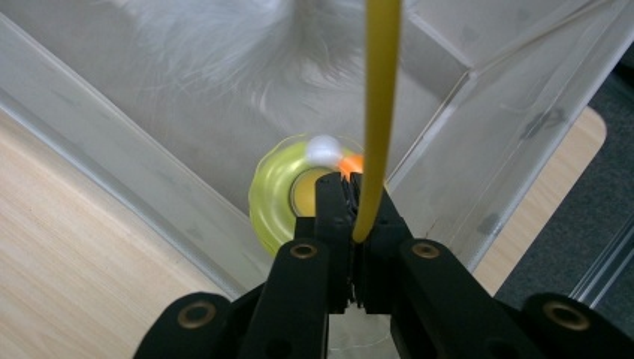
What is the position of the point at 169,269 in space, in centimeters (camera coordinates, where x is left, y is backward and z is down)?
(14.8, -32.6, 9.2)

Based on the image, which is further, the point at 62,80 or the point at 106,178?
the point at 62,80

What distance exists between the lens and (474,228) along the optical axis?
0.508 ft

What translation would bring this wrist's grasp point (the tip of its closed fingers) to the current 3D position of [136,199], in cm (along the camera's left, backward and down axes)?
(9.2, -3.7, 0.3)

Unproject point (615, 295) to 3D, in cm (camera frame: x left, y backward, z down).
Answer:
(-93.8, -101.5, 36.5)

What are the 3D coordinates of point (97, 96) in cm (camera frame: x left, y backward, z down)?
(22.2, -32.7, -8.4)

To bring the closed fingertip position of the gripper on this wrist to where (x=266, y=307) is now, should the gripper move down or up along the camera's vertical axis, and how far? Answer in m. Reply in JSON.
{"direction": "down", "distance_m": 0.016}

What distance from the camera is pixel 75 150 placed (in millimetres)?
153

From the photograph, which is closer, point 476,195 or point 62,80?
point 476,195

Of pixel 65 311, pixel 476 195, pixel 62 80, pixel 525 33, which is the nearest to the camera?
pixel 476 195

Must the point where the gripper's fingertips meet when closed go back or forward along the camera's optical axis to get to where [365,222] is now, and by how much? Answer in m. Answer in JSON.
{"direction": "back", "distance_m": 0.034}

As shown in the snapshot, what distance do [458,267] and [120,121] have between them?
349 mm

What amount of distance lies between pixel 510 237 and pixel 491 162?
204mm

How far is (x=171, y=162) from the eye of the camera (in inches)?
12.78

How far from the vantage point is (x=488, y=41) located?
298mm

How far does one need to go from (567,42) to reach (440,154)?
0.11 metres

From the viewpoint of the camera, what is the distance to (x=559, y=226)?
1011 millimetres

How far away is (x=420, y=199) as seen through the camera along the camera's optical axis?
0.25 meters

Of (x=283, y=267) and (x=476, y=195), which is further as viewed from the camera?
(x=476, y=195)

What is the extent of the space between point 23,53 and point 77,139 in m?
0.23

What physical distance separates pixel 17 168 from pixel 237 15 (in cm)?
27.1

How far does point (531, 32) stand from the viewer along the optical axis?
0.26 meters

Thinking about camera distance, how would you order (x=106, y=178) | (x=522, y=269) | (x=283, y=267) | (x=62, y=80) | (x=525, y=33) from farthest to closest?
1. (x=522, y=269)
2. (x=62, y=80)
3. (x=525, y=33)
4. (x=106, y=178)
5. (x=283, y=267)

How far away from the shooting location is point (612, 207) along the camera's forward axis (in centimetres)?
101.3

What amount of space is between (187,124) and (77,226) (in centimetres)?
15.1

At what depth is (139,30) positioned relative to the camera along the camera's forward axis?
13.06 inches

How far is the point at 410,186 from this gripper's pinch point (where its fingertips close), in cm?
19.6
